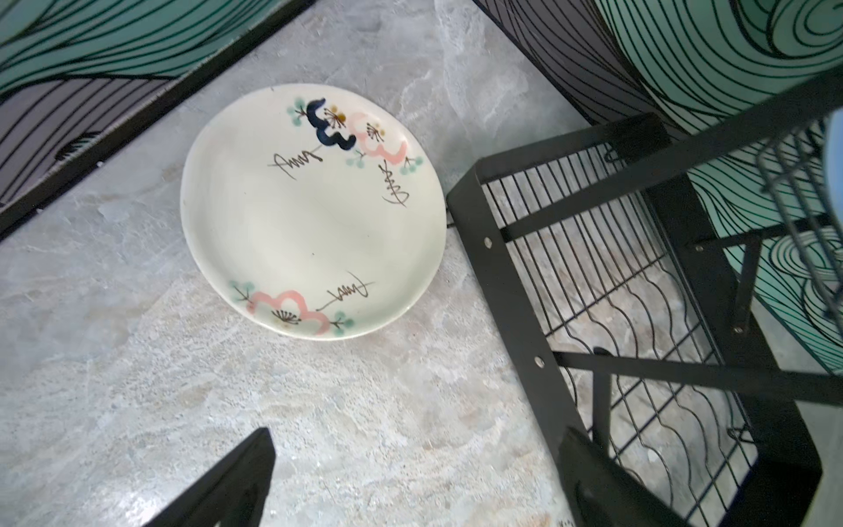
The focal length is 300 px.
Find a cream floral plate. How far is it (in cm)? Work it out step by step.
Pixel: (314, 214)
Opposite edges: (233, 102), (392, 321)
Size in the image = √((392 − 233)² + (321 − 102)²) = 271 px
Real size ≈ 19.8 cm
Distance from the camera = focal length × real size / size in the image = 300 × 19.8 / 271 = 21.9 cm
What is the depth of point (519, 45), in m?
0.416
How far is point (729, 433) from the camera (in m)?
0.346
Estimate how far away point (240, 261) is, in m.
0.211
